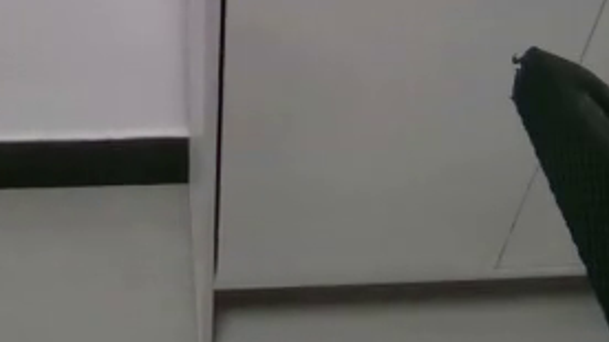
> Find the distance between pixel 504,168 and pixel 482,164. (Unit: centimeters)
about 2.2 centimeters
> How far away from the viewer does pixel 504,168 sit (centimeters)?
about 62.6 centimeters
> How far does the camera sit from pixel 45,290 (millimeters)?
about 788 millimeters
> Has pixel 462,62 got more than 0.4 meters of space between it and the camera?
yes
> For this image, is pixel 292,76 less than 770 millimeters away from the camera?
yes
